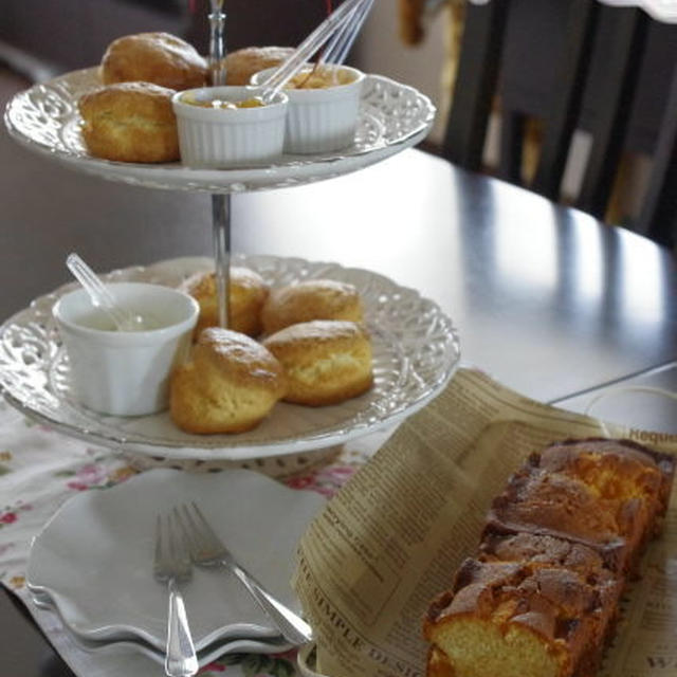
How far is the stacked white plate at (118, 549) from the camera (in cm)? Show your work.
Edges: (27, 560), (296, 560)
Real span across the view ≈ 13.4 cm
Span in pixels = 296 − 27 = 269 px
Focal length ≈ 1790 px
Depth = focal length × real span ÷ span in pixels = 1790 × 13.4 ÷ 269 = 89.2 cm
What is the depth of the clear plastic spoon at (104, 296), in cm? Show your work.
Edges: (66, 257), (139, 329)
Real span across the view ≈ 5.4 cm
Span in pixels = √((139 − 66)² + (329 − 257)²) = 103 px
Depth = focal length × real span ÷ span in pixels = 1790 × 5.4 ÷ 103 = 93.8 cm
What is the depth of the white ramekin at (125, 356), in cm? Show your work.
Edges: (52, 314), (198, 314)
Real span across the view ≈ 7.5 cm
Span in pixels = 198 − 52 = 146 px
Depth = focal length × real span ÷ span in pixels = 1790 × 7.5 ÷ 146 = 92.0 cm
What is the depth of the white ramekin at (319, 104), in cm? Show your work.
Edges: (325, 66), (325, 153)
Real span across the view ≈ 4.5 cm
Span in pixels = 153 − 66 = 87 px
Depth = focal length × real span ÷ span in pixels = 1790 × 4.5 ÷ 87 = 92.6 cm
